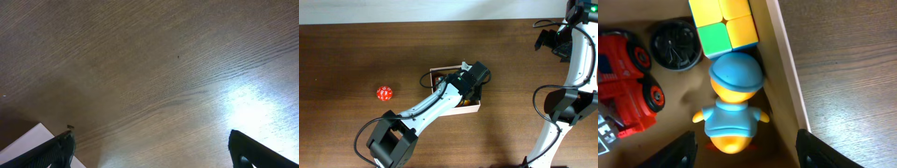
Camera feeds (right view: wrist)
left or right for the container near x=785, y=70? right
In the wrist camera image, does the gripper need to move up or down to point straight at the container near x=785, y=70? up
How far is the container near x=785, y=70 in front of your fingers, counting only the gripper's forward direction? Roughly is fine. about 2 cm
